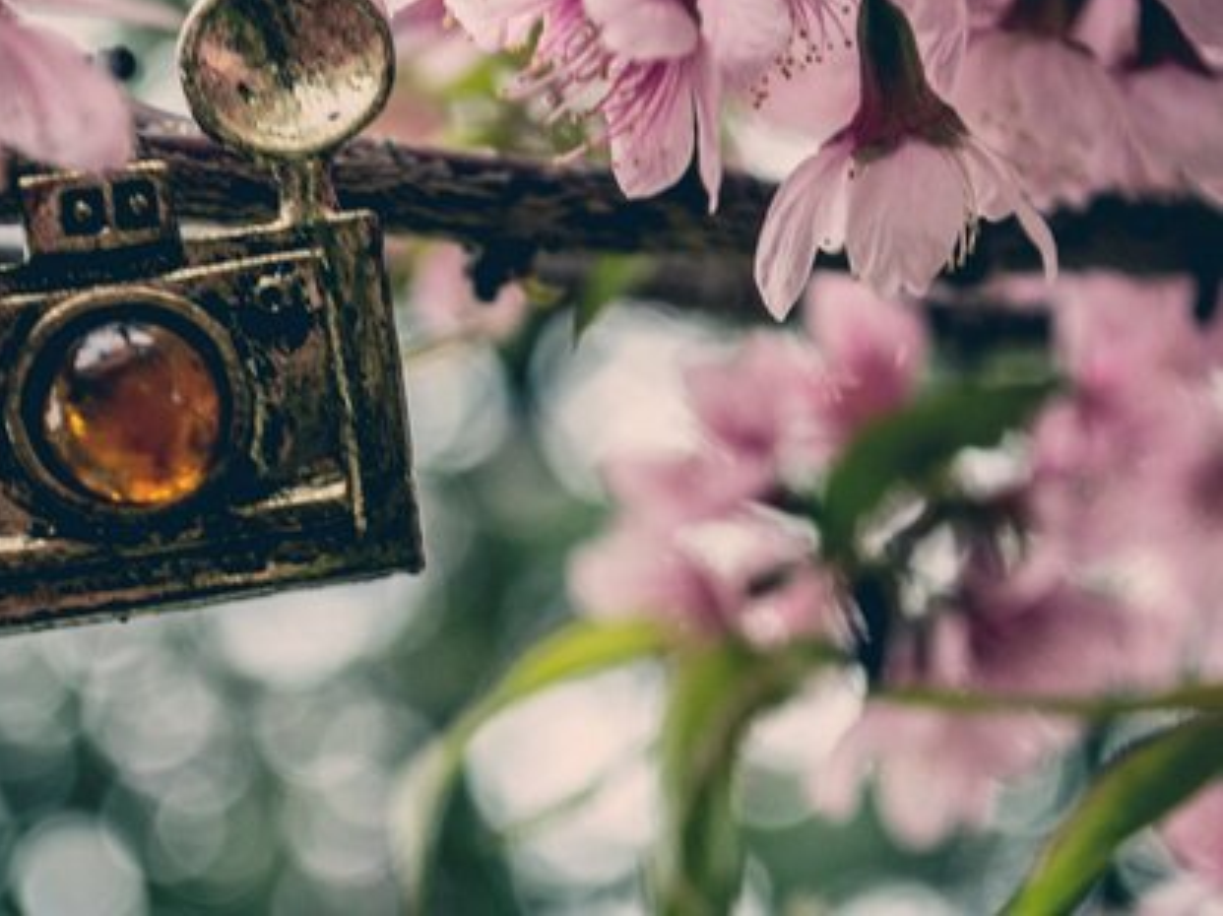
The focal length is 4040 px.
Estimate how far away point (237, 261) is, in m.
0.25
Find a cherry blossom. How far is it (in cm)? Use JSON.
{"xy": [890, 178], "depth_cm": 25.7}
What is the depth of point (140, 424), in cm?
24.6
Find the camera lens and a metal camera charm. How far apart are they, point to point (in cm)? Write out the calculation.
Camera lens: pixel (134, 412), depth ≈ 24.6 cm
Metal camera charm: pixel (128, 373), depth ≈ 24.6 cm
Difference across the image ≈ 0.2 cm
Depth difference = 24.6 − 24.6 = 0.0 cm
Total distance = √(difference across the image² + depth difference²) = √(0.2² + 0.0²) = 0.2 cm
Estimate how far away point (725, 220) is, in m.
0.29
